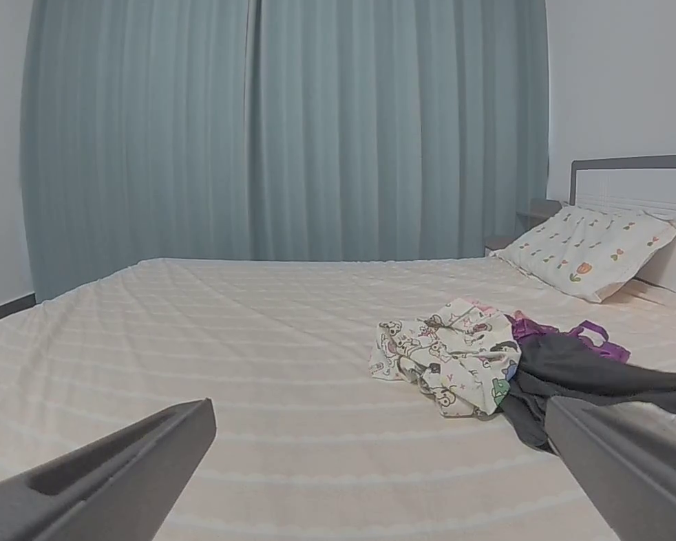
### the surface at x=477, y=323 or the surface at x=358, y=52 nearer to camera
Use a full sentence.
Between the surface at x=477, y=323 and the surface at x=358, y=52, the one closer to the camera is the surface at x=477, y=323.

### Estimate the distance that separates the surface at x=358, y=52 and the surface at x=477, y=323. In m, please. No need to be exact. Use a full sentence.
distance from the surface at x=358, y=52 to the surface at x=477, y=323 is roughly 1.57 m

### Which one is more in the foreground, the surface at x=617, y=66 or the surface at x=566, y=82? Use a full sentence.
Checking the surface at x=617, y=66 against the surface at x=566, y=82, the one with less depth is the surface at x=617, y=66.

